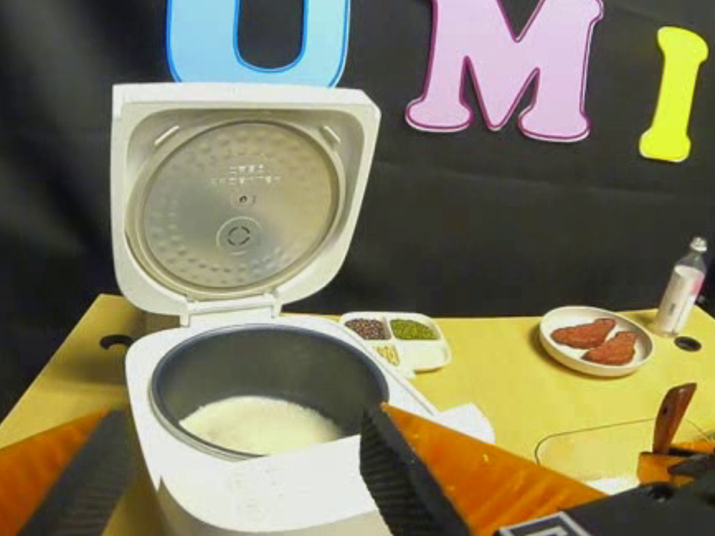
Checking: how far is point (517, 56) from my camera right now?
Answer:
The camera is 782 millimetres from point (517, 56).
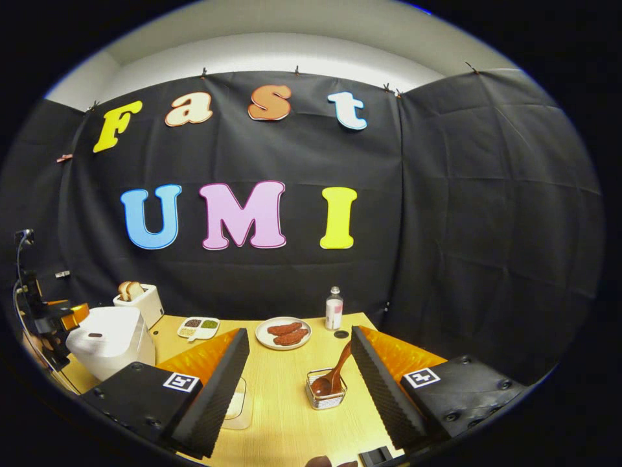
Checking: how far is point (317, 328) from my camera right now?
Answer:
The camera is 712 millimetres from point (317, 328).
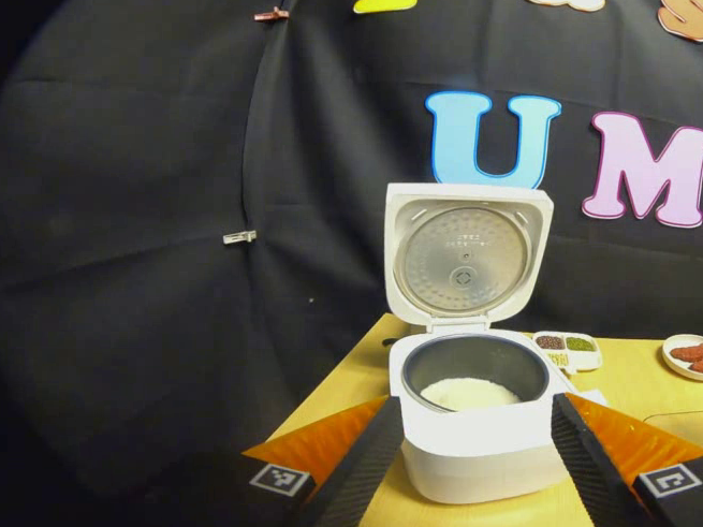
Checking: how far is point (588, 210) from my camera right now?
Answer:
The camera is 656 millimetres from point (588, 210).
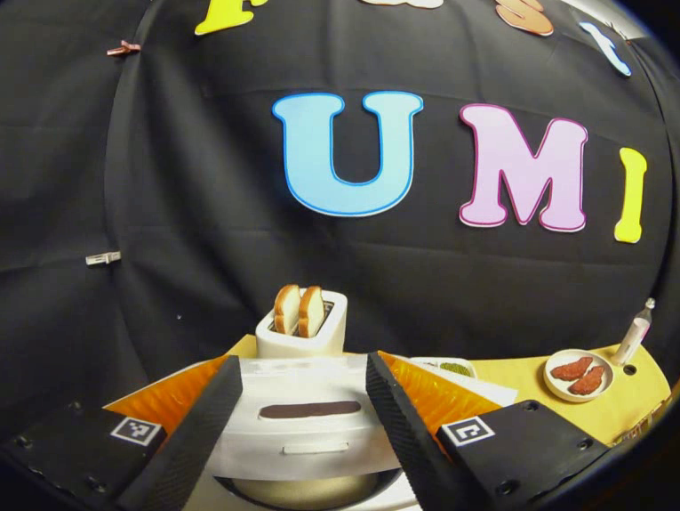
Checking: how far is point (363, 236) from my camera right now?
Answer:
The camera is 596 millimetres from point (363, 236).
